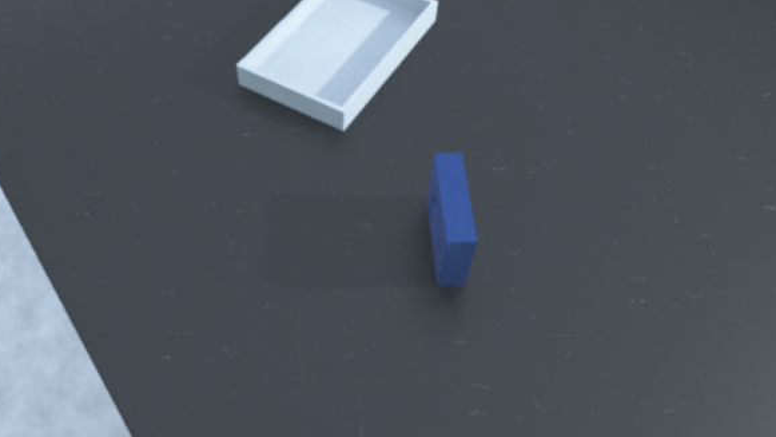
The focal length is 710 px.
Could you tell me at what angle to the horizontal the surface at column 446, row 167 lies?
0°

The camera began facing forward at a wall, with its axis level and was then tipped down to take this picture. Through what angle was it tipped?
53°

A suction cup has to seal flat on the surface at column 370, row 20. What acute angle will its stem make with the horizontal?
90°

